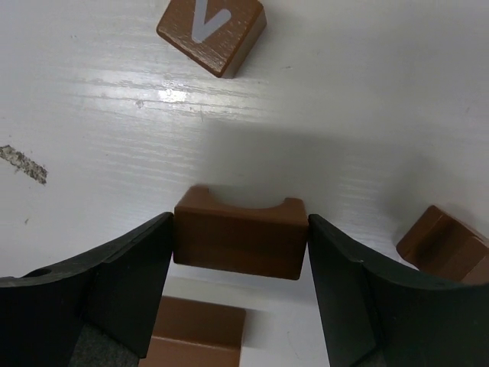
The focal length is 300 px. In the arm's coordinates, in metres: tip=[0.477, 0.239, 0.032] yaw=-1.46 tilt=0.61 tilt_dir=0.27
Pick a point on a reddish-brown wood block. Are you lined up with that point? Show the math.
Reddish-brown wood block: pixel (239, 243)
Spot straight below the gripper: (239, 219)
Gap right in the picture ≈ 0.003 m
Gap up in the picture ≈ -0.003 m
Picture right, in the arm's axes = (cos(yaw), sin(yaw)) = (cos(-1.46), sin(-1.46)) = (0.111, -0.994)
Picture up, in the arm's axes = (-sin(yaw), cos(yaw)) = (0.994, 0.111)
Move = gap right × picture right + gap up × picture up = 0.003 × (0.111, -0.994) + (-0.003) × (0.994, 0.111) = (-0.003, -0.003) m
Target = tip + move = (0.477, 0.239) + (-0.003, -0.003) = (0.474, 0.236) m
Distance to move = √((-0.003)² + (-0.003)²) = 0.004 m
Lined up (within 0.02 m)? 0.004 < 0.02, so yes
